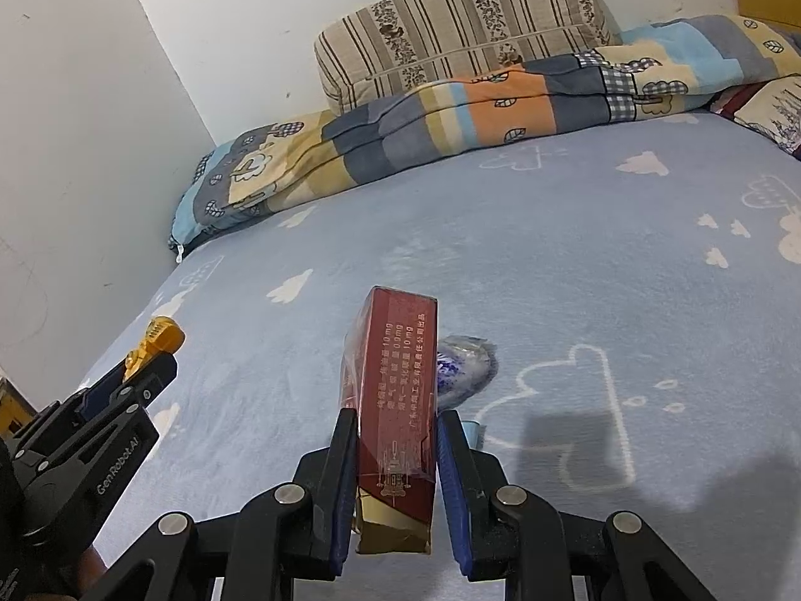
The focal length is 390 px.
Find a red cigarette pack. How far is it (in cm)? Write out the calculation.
Pixel: (389, 362)
Edge pixels: (359, 420), (435, 420)
Size in the image = 435 − 359 = 76 px
Physical size ≈ 2.3 cm
Depth = focal length × physical size / size in the image = 390 × 2.3 / 76 = 11.8 cm
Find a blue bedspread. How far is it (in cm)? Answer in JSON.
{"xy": [687, 310], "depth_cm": 25.9}
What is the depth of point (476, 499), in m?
0.080
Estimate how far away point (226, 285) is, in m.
0.686
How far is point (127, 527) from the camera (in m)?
0.305
